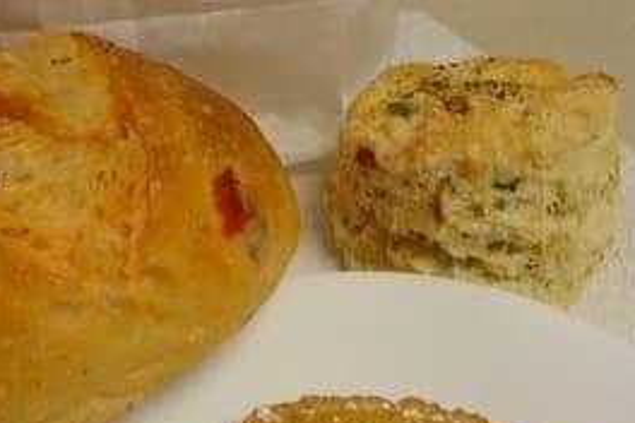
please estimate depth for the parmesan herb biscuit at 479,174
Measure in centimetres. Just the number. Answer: 36.3
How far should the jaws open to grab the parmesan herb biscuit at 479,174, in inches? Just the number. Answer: 2.4
